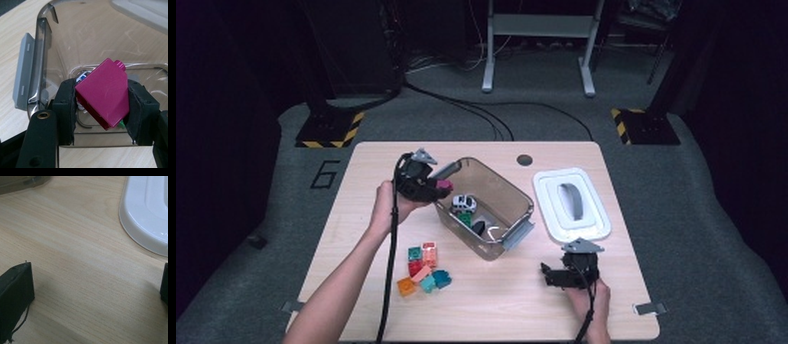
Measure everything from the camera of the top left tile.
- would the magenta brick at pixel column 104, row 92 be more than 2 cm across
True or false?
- True.
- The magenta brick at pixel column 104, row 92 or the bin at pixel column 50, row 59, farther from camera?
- The bin.
